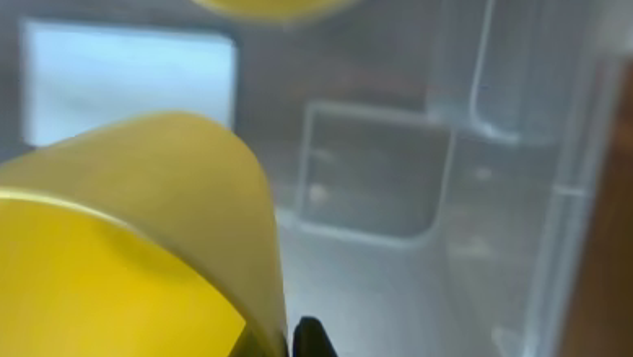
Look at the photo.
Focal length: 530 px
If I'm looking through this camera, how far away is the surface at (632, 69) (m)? Around 0.258 meters
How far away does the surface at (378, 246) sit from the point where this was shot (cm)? Around 29.3 centimeters
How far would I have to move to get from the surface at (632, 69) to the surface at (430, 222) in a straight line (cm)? Around 12.0 centimeters
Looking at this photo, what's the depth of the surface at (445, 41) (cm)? Around 26.5 centimeters
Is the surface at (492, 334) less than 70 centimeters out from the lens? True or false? True
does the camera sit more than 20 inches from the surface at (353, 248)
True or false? False
